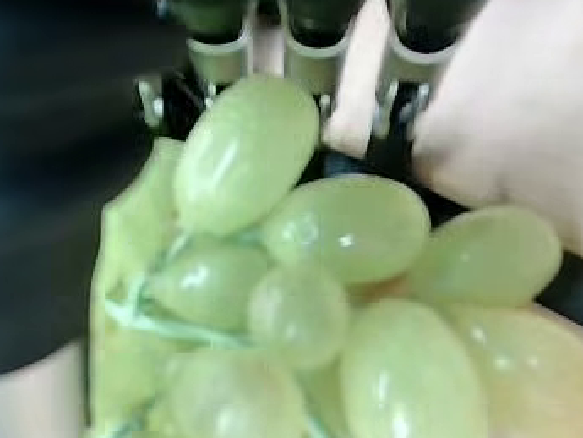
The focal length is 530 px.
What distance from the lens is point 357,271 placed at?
102 mm

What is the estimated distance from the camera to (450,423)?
84 mm

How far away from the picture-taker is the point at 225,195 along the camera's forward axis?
10.6 cm

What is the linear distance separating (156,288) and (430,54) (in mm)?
72

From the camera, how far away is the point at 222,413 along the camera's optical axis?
92 millimetres

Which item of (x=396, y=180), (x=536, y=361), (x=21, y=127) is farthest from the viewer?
(x=396, y=180)

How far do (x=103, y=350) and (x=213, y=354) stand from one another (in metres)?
0.029

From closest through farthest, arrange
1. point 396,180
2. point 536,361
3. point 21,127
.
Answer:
point 21,127
point 536,361
point 396,180

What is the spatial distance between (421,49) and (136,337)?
8.2 centimetres

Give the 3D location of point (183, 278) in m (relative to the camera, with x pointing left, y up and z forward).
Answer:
(0.023, -0.012, 0.110)

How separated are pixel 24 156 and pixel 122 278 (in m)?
0.070

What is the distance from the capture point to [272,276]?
99 mm

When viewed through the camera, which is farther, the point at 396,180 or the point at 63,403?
the point at 396,180

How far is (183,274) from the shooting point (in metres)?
0.110

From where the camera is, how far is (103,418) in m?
0.107

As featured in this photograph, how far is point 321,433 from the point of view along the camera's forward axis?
0.323 feet

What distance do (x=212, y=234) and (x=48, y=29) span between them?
0.225 ft

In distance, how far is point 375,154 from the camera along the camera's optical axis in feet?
0.460

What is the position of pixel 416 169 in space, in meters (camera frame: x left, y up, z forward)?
(-0.031, 0.012, 0.140)

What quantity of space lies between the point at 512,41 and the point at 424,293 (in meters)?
0.060

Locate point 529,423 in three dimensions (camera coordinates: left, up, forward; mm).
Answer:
(-41, -35, 91)

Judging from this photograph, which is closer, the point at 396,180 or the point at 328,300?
the point at 328,300
